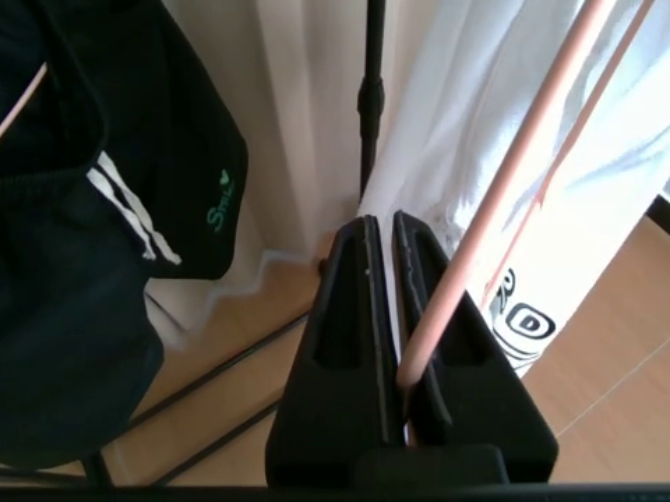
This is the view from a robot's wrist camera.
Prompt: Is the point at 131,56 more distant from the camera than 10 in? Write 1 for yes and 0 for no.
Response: 1

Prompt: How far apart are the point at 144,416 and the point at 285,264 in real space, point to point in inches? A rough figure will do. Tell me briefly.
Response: ~22 in

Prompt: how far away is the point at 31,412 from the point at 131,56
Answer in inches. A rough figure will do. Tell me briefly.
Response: It comes to 13 in.

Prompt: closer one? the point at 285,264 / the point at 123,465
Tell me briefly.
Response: The point at 123,465 is closer.

